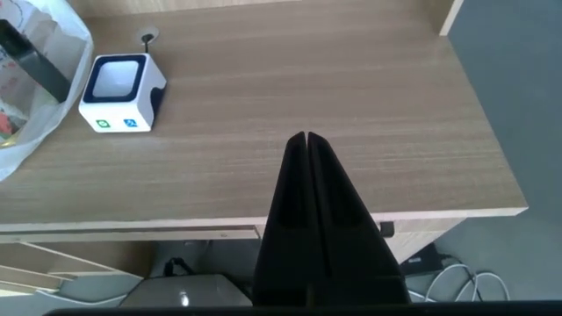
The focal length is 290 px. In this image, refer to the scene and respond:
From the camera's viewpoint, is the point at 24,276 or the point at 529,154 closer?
the point at 24,276

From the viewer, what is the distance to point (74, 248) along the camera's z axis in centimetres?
72.7

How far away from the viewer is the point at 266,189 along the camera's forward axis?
1.289 feet

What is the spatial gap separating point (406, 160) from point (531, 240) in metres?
1.044

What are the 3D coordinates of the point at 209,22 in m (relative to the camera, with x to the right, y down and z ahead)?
(-0.151, -0.284, 0.608)

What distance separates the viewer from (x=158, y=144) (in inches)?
17.34

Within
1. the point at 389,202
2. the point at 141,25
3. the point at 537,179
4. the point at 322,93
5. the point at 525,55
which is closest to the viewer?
the point at 389,202

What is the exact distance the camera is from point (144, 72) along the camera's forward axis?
0.448 metres

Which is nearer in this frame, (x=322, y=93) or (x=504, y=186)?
(x=504, y=186)

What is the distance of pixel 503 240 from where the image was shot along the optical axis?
1.054m

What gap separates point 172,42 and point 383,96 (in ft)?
1.385

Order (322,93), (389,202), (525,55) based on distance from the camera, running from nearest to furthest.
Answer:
(389,202), (322,93), (525,55)

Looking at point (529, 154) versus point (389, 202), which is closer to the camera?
point (389, 202)

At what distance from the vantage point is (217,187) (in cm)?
39.7

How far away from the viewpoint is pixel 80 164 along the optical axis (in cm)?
42.7

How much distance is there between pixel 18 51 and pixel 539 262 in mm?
1546

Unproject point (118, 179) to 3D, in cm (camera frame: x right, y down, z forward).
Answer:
(-23.2, 3.5, 41.0)

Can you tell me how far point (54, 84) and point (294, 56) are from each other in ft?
1.373

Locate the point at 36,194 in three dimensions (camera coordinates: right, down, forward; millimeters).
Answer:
(-347, 56, 403)

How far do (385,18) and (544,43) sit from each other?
5.398 feet

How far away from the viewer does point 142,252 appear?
3.432 ft

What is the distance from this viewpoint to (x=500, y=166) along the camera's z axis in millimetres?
394

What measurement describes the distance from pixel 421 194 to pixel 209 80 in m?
0.390
